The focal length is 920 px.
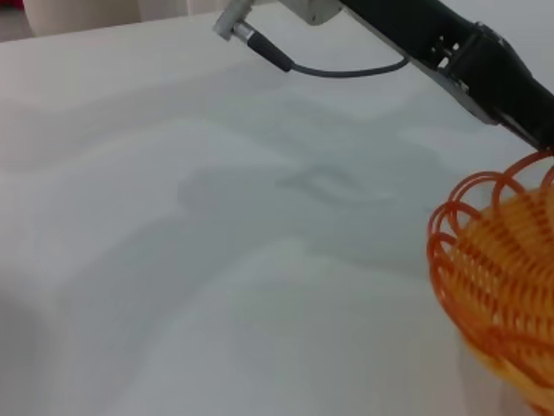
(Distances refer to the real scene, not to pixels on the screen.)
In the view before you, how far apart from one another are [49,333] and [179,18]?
433mm

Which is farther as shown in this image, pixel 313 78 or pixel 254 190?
pixel 313 78

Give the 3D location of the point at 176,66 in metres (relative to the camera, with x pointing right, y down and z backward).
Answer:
(-0.076, -0.107, -0.704)

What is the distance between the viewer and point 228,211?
1.660 feet

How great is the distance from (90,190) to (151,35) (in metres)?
0.262

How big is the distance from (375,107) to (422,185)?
110mm

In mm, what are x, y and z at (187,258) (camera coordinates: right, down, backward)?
(-46, 26, -468)

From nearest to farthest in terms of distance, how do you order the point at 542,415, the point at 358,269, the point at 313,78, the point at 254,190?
the point at 542,415 < the point at 358,269 < the point at 254,190 < the point at 313,78

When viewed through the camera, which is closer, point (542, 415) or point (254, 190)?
point (542, 415)

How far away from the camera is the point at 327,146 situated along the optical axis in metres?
0.565

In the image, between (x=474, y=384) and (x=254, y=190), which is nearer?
(x=474, y=384)

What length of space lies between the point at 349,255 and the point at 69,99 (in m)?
0.294

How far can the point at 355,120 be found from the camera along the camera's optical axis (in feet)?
1.948

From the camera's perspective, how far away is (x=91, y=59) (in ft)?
2.397

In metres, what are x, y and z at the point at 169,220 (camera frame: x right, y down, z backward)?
(-0.059, 0.007, -0.503)

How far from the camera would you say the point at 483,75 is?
384 millimetres

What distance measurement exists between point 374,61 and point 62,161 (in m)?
0.239

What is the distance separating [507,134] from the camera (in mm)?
556

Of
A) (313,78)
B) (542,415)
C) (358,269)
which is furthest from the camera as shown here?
(313,78)

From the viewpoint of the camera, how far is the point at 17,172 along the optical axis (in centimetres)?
57.2

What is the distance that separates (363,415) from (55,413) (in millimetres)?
127

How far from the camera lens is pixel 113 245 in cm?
48.7

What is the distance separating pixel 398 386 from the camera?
0.372m
